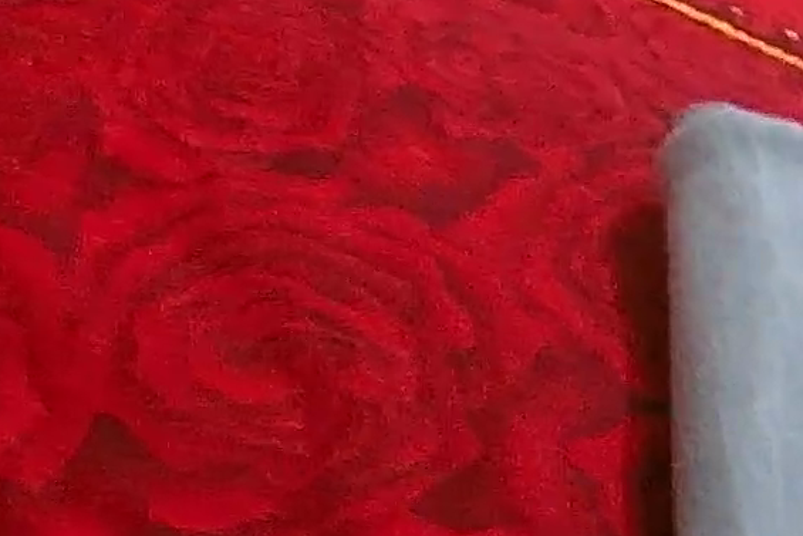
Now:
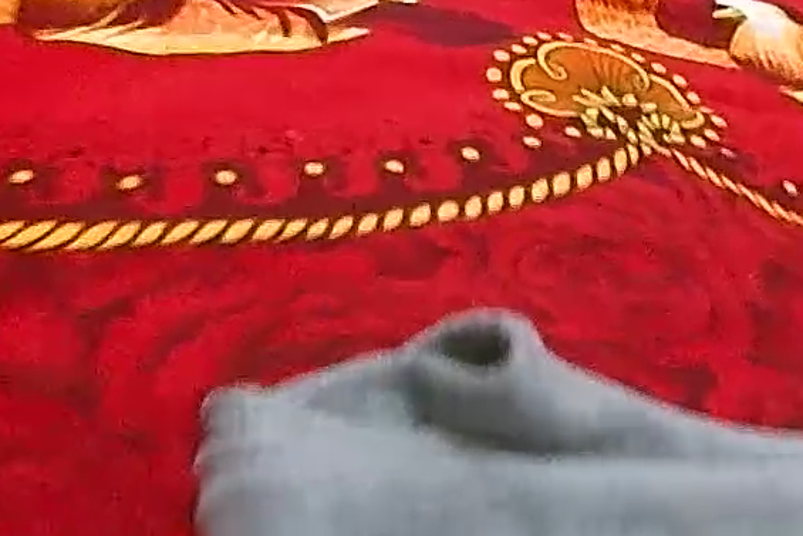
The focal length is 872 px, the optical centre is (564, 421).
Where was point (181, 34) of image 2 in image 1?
out of view
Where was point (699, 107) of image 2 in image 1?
out of view
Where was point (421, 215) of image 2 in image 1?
out of view
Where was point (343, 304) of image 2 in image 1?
out of view
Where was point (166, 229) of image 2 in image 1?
out of view
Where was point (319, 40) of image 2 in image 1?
out of view
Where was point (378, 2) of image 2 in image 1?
out of view
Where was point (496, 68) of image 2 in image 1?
out of view
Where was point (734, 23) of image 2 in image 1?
out of view
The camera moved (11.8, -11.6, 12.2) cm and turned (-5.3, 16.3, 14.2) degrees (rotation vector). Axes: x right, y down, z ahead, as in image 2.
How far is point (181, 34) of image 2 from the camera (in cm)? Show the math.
Same point in image 1: out of view, so can't triangulate
Depth: about 23.2 cm
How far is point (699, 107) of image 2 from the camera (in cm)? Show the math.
Same point in image 1: out of view, so can't triangulate
Depth: about 29.7 cm
